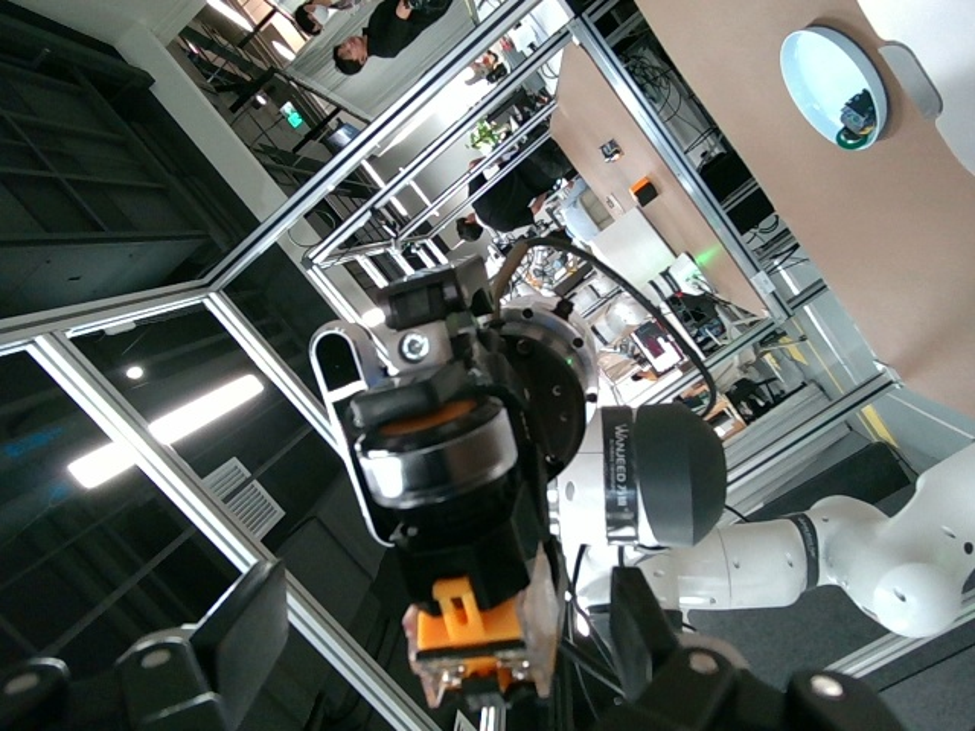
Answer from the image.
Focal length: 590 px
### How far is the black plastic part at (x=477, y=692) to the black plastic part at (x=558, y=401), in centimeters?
12.4 cm

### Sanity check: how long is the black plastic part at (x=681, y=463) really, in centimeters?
8.1 cm

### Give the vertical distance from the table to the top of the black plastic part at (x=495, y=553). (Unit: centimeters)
51.4 cm

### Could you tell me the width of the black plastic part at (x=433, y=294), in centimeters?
1.8 cm

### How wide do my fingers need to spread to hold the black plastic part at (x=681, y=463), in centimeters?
5.0 cm

